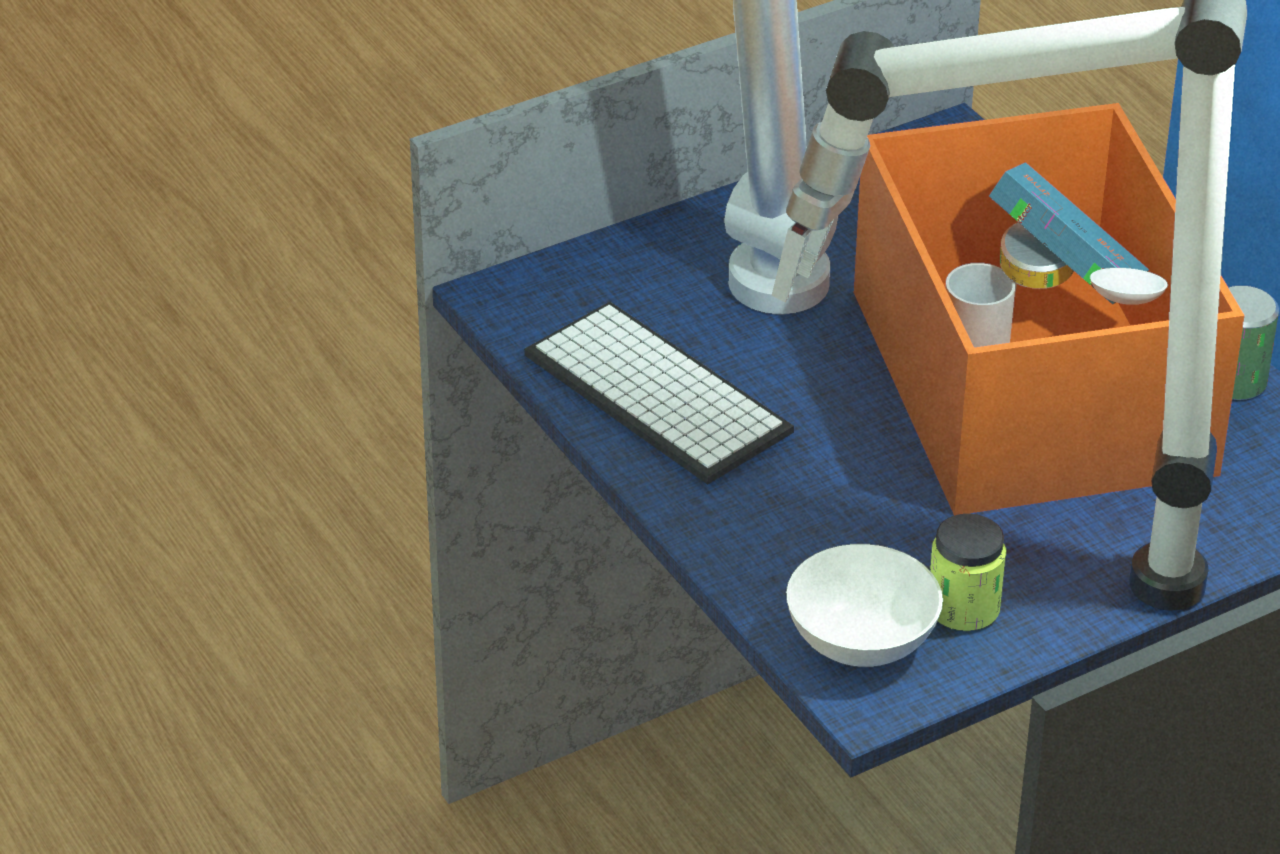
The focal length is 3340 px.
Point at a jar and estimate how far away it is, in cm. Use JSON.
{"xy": [969, 570], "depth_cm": 337.0}
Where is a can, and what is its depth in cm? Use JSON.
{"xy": [1030, 260], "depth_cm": 371.0}
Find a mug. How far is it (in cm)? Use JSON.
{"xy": [983, 302], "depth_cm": 379.3}
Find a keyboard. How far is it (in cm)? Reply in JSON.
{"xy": [659, 392], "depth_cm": 369.6}
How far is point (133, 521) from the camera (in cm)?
484.4
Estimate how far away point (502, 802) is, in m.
4.416
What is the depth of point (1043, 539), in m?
3.537
